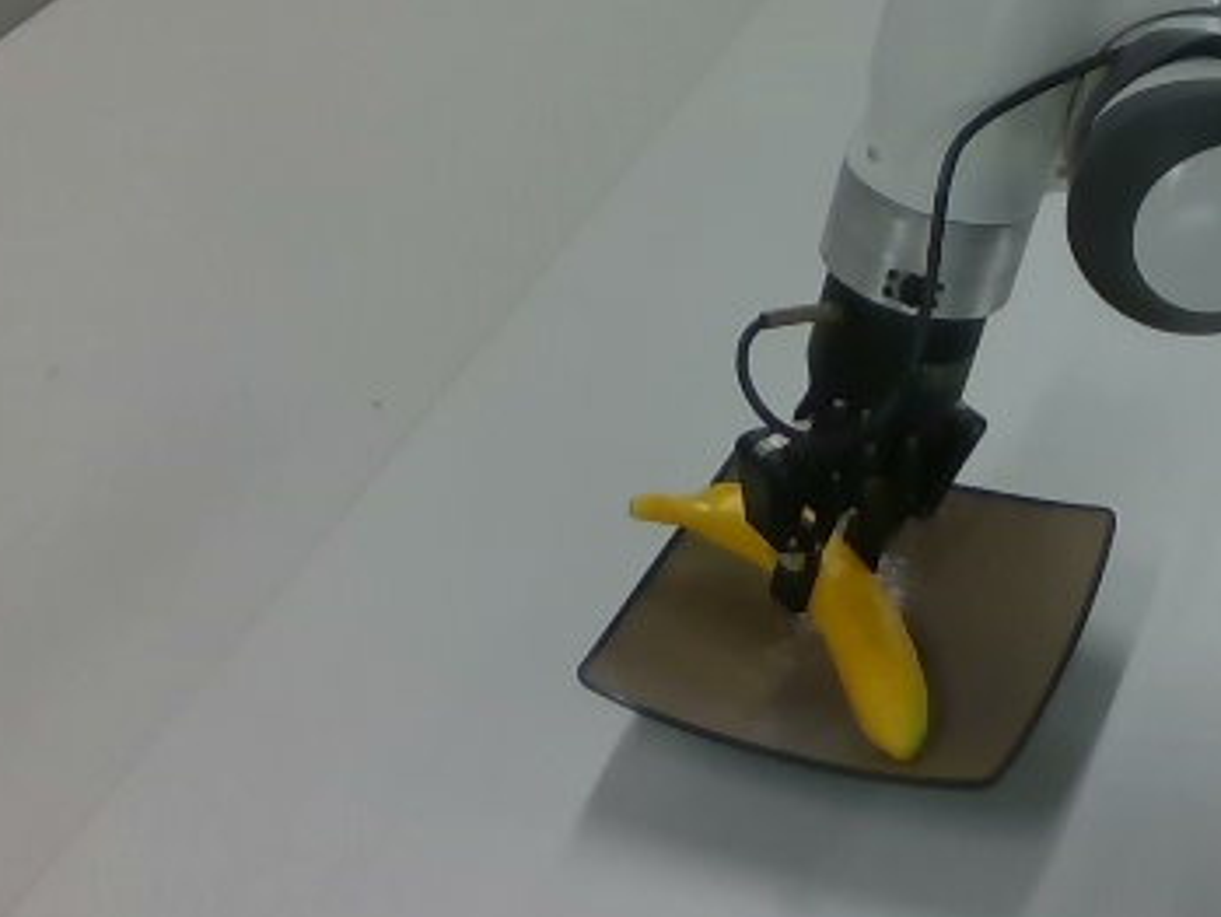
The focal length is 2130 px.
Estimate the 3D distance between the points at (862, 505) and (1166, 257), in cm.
28.1
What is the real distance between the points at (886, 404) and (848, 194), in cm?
9.6
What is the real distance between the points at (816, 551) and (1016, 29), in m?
0.275
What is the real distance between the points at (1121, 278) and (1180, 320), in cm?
2.9
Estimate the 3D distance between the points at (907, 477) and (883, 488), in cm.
1.6
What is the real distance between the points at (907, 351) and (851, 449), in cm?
6.6
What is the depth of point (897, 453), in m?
0.986
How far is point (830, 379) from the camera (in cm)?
94.2
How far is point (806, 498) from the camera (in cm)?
98.9
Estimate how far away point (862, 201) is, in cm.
89.3
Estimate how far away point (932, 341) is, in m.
0.918
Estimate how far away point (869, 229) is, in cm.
89.4
